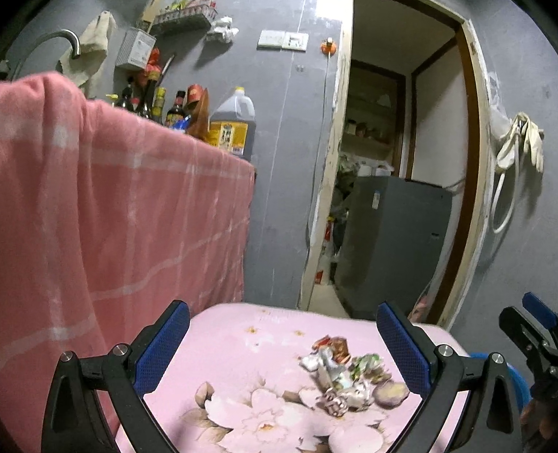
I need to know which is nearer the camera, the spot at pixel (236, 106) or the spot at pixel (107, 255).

spot at pixel (107, 255)

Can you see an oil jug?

Yep

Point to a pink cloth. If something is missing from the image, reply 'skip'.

(116, 219)

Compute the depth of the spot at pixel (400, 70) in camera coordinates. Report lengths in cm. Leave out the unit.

154.0

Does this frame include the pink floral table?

Yep

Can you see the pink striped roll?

Nope

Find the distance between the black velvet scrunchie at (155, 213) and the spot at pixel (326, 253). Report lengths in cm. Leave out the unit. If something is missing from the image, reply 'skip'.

skip

